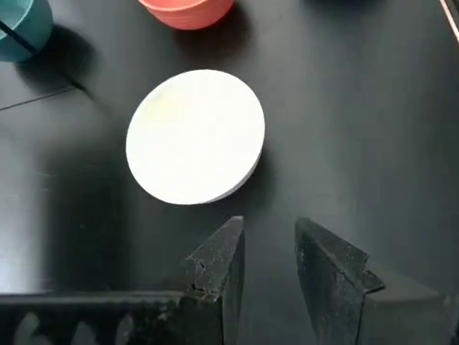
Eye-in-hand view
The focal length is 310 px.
Quick one: is the white bowl at column 195, row 137 under 11 cm wide?
(a) No
(b) Yes
-> (a)
How far from the camera would you say the white bowl at column 195, row 137 is?
(a) 73.0 cm
(b) 33.8 cm
-> (b)
depth from camera for the teal bowl at column 35, row 27
(a) 27.9 cm
(b) 44.8 cm
(c) 72.1 cm
-> (b)
